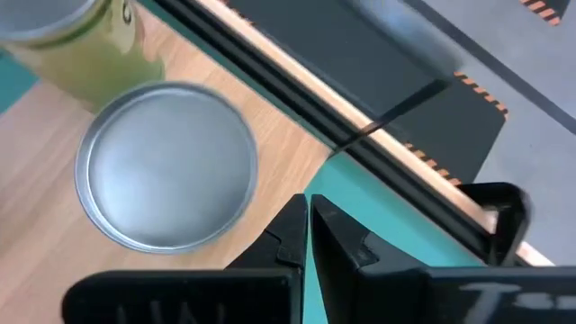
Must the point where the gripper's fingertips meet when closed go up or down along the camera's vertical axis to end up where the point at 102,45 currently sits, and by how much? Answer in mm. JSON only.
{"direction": "up", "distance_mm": 73}

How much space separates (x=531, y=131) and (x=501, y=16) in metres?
0.612

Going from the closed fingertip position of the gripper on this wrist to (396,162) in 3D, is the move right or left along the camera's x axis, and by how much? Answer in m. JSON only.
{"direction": "right", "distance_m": 0.088}

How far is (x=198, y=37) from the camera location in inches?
9.82

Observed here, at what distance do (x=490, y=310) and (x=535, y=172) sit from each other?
173.5 centimetres

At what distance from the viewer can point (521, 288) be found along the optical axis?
1.36 inches

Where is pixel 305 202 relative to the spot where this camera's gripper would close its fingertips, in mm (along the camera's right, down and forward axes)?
(-4, -5, -12)

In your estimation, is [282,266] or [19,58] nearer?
[282,266]

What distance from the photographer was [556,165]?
4.524 ft

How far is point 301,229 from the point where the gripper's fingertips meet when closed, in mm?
34

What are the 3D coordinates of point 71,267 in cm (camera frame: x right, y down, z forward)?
(-13.7, 6.8, 18.5)

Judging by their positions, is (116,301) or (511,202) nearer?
(116,301)

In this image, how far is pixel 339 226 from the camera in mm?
78

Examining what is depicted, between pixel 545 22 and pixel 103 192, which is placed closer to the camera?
pixel 103 192

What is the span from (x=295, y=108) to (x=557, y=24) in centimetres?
202.8

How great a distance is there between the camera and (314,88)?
258 millimetres

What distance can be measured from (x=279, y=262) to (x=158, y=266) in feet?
0.537

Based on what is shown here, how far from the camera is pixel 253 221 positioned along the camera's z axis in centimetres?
20.7

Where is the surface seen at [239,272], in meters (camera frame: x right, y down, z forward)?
(-0.006, 0.014, 0.038)

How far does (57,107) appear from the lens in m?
0.201

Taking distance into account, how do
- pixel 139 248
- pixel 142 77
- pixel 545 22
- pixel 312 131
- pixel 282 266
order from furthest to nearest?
pixel 545 22, pixel 312 131, pixel 142 77, pixel 139 248, pixel 282 266

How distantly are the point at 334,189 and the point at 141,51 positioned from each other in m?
0.183

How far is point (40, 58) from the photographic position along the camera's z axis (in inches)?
4.83

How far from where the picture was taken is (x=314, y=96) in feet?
0.840

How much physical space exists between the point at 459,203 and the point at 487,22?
1.655m

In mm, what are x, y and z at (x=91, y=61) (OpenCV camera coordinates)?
(-93, -47, 139)

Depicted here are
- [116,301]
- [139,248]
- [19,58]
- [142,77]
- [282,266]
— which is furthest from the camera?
[142,77]
